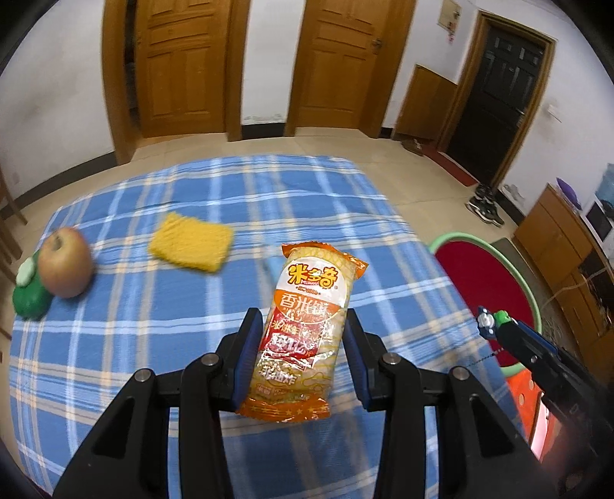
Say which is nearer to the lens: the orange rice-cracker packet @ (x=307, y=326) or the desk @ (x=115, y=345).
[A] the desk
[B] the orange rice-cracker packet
B
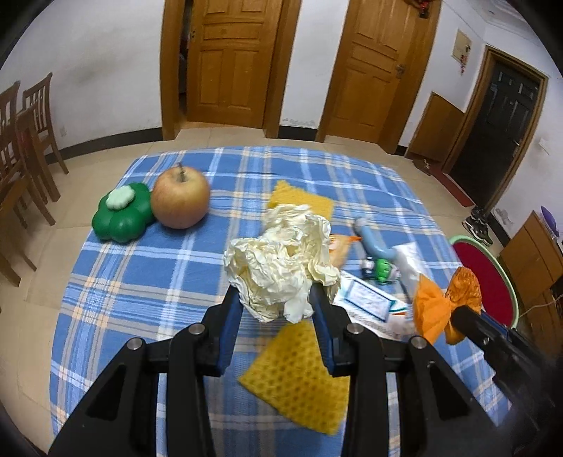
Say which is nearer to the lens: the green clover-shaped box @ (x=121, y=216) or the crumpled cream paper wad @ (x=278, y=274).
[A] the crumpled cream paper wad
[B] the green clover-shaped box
A
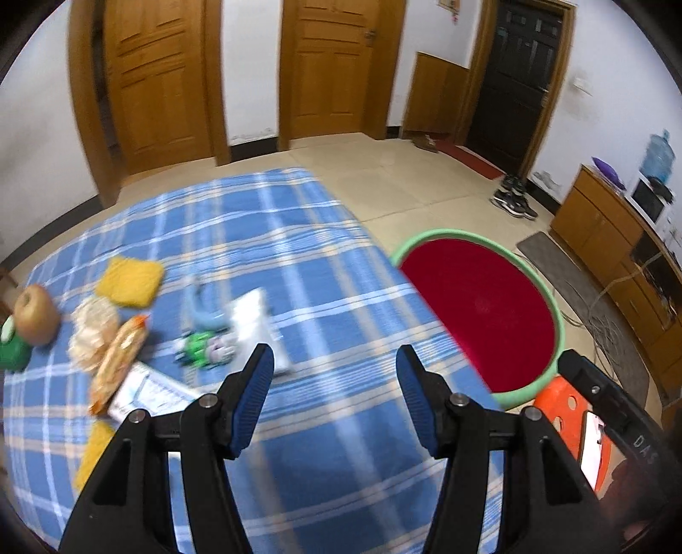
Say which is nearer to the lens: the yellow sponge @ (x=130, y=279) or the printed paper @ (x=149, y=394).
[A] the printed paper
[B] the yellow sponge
A
